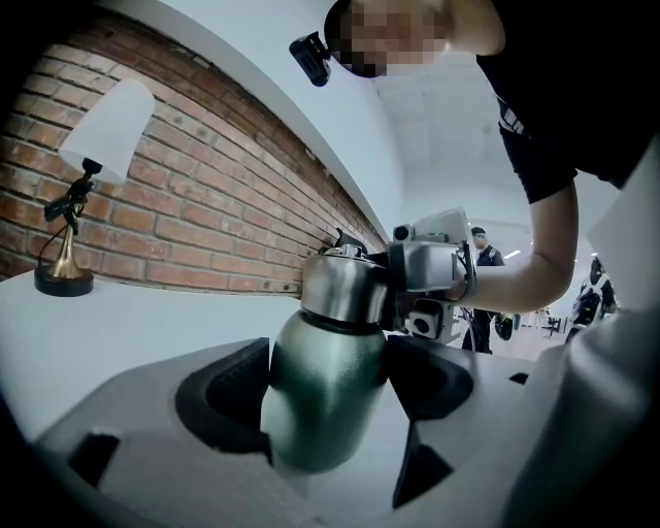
point (430, 171) camera range (inches) = 87.5
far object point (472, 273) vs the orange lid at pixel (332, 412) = Not in view
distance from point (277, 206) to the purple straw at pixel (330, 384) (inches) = Not visible
